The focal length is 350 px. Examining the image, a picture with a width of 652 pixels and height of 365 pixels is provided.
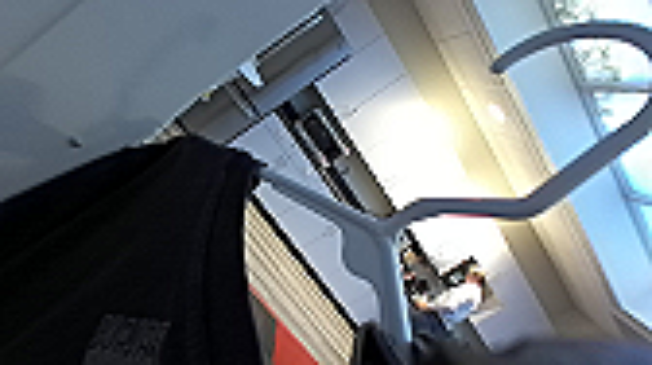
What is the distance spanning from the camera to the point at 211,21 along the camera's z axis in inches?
9.52

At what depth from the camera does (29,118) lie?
0.818 feet

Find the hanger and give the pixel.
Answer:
(409, 207)

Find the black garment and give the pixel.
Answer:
(118, 254)

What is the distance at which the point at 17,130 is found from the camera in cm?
25.1

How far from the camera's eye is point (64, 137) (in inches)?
10.21
